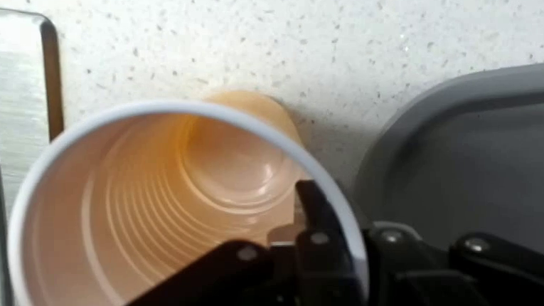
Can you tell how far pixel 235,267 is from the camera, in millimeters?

114

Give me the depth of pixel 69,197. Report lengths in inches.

6.4

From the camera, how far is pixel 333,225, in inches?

5.2

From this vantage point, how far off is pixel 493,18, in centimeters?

23.2

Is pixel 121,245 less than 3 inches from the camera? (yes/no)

no

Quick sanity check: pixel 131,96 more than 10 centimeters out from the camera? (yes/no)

yes

